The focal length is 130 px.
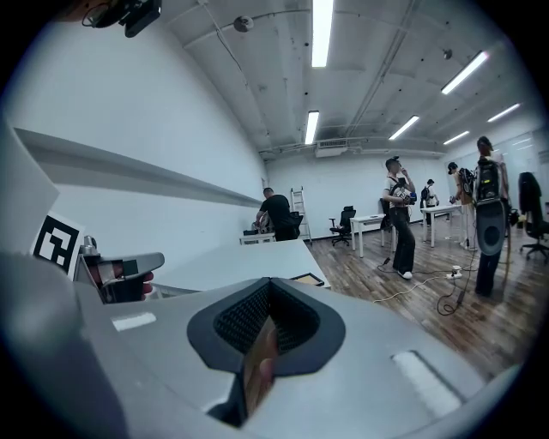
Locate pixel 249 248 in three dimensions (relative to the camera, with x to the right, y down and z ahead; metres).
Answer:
(-0.245, 0.314, 1.285)

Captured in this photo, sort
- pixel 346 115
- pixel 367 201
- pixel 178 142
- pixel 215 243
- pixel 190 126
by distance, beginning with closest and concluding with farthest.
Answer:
pixel 178 142
pixel 190 126
pixel 215 243
pixel 346 115
pixel 367 201

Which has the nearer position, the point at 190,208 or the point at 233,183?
the point at 190,208

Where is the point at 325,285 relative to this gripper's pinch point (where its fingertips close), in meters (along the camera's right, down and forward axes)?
(0.208, 0.212, 0.341)

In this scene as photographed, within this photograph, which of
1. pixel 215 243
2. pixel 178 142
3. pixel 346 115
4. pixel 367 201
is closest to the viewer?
pixel 178 142

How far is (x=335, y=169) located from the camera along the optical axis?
12.871 ft

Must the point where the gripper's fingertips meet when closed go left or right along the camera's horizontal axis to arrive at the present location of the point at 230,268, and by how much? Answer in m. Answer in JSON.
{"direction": "left", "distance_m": 0.267}

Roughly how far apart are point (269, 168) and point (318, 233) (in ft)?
8.914

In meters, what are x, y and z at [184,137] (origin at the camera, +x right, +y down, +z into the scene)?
(-0.785, -0.702, 0.904)

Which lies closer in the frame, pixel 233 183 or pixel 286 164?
pixel 233 183

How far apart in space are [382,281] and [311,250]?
6.166 feet

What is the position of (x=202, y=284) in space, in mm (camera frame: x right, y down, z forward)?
(-358, 340, 571)

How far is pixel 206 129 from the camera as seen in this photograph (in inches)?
48.73

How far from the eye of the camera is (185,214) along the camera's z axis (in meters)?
1.061

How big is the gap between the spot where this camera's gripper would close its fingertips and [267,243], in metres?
1.309

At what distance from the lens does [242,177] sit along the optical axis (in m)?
2.183

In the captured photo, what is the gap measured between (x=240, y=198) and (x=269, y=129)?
6.721ft

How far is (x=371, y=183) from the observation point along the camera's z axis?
146.44 inches

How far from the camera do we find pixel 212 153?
1.346 metres

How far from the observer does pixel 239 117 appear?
7.425 ft

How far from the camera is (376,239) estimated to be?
2.833m

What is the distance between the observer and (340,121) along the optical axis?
274.6 centimetres

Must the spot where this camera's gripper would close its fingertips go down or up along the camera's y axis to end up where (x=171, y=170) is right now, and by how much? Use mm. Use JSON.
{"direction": "up", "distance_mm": 397}

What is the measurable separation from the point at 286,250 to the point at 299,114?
3057mm

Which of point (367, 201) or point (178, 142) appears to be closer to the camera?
point (178, 142)

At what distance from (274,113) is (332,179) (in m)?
2.667

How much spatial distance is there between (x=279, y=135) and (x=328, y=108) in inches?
57.75
